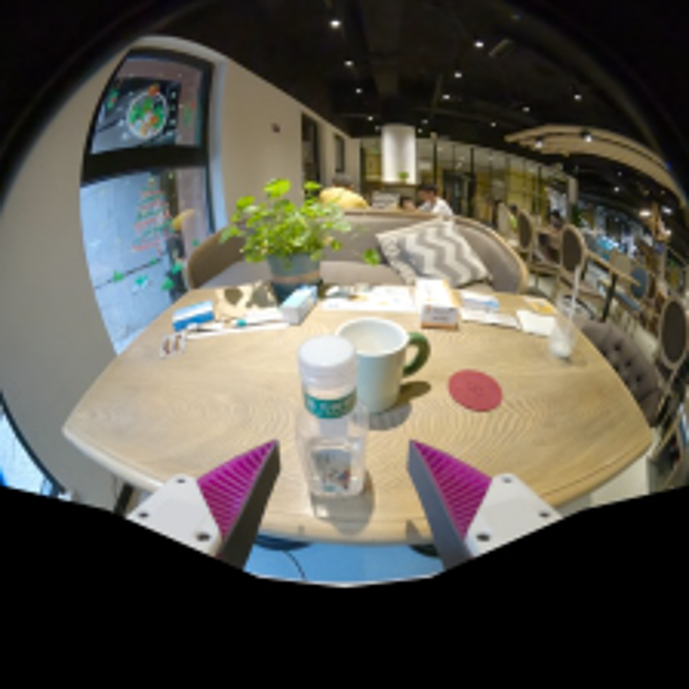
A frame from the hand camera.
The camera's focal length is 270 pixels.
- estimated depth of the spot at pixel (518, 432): 289 mm
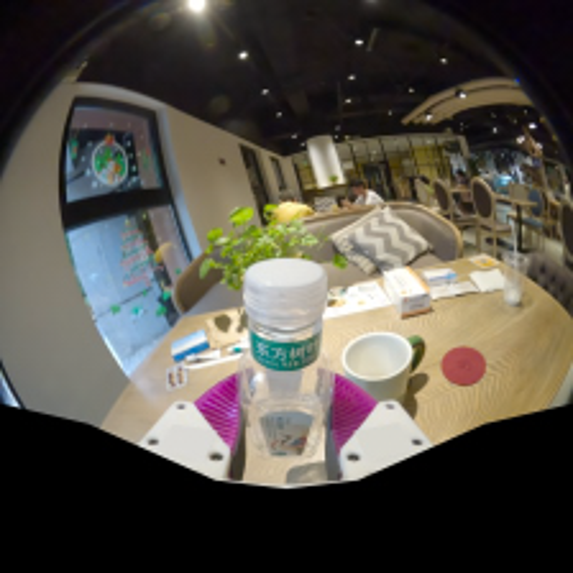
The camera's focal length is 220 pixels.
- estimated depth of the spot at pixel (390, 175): 5086 mm
